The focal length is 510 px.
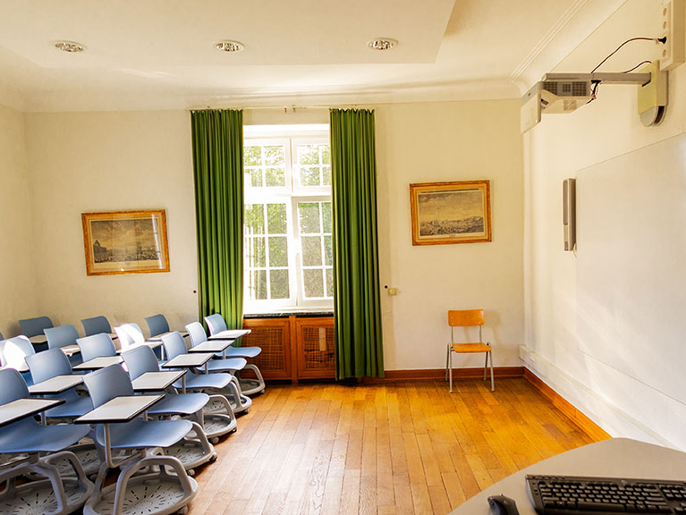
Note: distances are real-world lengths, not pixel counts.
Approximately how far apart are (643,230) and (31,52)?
4.40 m

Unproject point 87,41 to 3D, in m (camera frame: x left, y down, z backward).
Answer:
(1.72, -1.47, -3.73)

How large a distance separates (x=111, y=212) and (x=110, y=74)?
1.49 metres

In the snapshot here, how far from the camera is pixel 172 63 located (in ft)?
13.7

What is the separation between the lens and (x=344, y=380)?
568 cm

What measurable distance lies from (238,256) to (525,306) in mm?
3207

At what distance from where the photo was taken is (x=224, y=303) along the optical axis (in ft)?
18.6

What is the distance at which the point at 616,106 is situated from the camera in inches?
129

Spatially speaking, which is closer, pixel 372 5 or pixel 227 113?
pixel 372 5

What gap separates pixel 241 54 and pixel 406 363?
137 inches

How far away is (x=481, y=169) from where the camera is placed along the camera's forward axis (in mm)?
5464

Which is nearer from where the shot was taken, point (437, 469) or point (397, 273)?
point (437, 469)

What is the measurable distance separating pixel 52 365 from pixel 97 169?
106 inches

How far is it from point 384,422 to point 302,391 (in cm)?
138

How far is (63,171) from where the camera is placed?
5.93 m

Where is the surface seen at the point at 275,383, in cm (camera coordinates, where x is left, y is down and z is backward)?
(72, 142, -574)

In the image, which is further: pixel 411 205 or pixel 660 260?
pixel 411 205

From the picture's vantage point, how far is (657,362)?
9.19ft

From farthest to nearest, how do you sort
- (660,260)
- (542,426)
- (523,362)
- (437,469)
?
(523,362), (542,426), (437,469), (660,260)

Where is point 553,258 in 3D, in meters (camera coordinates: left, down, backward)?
(-1.97, 0.02, -4.53)

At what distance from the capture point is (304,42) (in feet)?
12.3

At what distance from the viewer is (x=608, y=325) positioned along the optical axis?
3.42 meters

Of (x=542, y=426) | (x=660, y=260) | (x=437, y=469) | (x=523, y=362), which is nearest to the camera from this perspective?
(x=660, y=260)
